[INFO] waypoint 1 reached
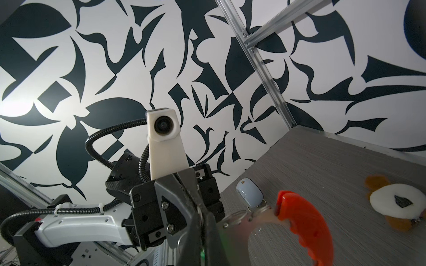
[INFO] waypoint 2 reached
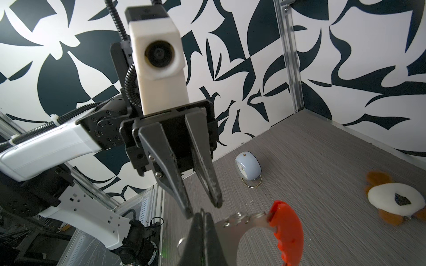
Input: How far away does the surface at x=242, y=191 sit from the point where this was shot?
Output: about 52.0 cm
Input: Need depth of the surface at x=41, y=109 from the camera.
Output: about 49.7 cm
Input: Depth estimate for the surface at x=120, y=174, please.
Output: about 68.8 cm
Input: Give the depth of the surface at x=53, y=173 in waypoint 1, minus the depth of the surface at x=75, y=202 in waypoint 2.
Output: 24.4 cm
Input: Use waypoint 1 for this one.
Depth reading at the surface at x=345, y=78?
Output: about 41.8 cm
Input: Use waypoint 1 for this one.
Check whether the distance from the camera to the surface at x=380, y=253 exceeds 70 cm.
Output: no
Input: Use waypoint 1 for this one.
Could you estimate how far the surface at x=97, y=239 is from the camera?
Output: about 27.0 cm
